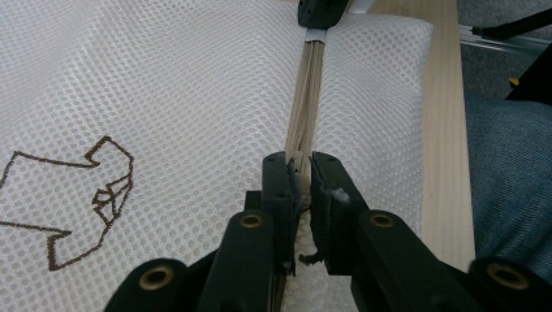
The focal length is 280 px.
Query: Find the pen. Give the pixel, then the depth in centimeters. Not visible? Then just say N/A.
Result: N/A
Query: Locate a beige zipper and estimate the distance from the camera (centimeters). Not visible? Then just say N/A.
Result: (x=305, y=91), 16.1 centimeters
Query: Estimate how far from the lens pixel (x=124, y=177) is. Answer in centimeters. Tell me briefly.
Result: Looks like 14.4 centimeters.
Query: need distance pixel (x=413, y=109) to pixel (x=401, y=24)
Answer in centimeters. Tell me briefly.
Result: Estimated: 5.7 centimeters.
